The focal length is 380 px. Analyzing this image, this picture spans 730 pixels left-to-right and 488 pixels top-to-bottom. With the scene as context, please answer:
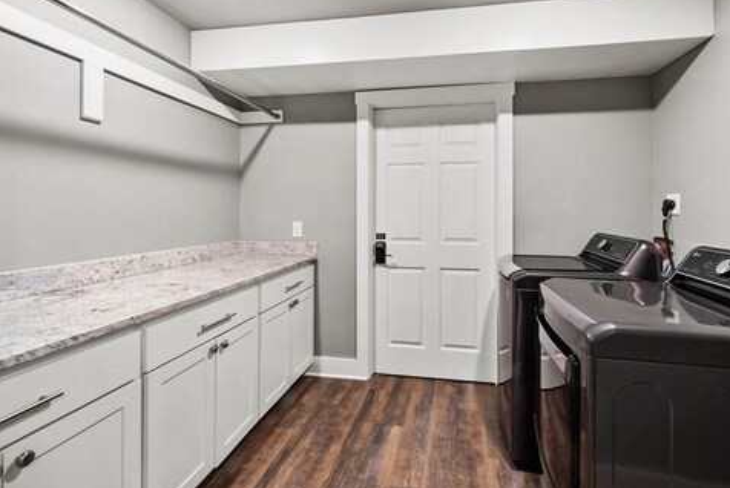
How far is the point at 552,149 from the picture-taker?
242 centimetres

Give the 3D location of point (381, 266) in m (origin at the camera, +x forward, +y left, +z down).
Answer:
(2.91, -0.14, 0.15)

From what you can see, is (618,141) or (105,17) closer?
(105,17)

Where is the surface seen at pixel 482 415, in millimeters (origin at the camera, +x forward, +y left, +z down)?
(2350, -724, 1020)

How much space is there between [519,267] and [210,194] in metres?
2.07

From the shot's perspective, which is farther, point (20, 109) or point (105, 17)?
point (105, 17)

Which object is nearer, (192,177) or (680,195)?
(680,195)

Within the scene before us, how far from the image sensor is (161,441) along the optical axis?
58.3 inches

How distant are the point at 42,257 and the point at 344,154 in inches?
70.3

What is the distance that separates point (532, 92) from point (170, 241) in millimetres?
2503

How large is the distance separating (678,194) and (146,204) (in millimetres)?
2954

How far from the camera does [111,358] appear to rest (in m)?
1.25

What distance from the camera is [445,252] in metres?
2.76

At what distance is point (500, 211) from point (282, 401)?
1.92 meters

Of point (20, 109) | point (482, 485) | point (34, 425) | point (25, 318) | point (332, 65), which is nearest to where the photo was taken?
point (34, 425)

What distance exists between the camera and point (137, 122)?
2.04 meters

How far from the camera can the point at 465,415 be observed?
2.36m

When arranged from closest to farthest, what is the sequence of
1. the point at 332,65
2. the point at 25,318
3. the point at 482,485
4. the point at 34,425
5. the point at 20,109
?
1. the point at 34,425
2. the point at 25,318
3. the point at 20,109
4. the point at 482,485
5. the point at 332,65

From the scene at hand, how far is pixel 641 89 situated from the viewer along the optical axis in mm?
2239

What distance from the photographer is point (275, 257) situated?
9.19ft

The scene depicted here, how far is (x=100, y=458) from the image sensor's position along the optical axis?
49.0 inches

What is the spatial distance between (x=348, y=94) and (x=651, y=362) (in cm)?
247

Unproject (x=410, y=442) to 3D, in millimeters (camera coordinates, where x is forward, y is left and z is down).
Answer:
(2111, -254, 1043)
